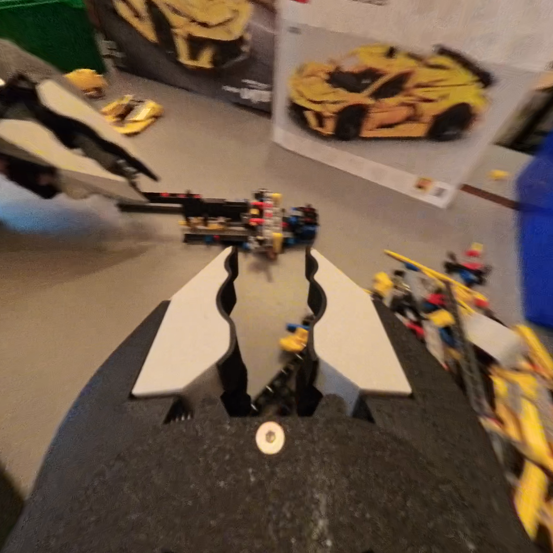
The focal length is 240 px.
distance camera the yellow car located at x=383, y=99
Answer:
274 mm.
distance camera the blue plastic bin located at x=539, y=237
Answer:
252 mm.
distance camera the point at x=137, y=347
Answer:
74 mm.
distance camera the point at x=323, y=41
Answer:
264 mm.
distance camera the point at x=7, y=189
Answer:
284 mm.
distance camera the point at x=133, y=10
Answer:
400 mm.
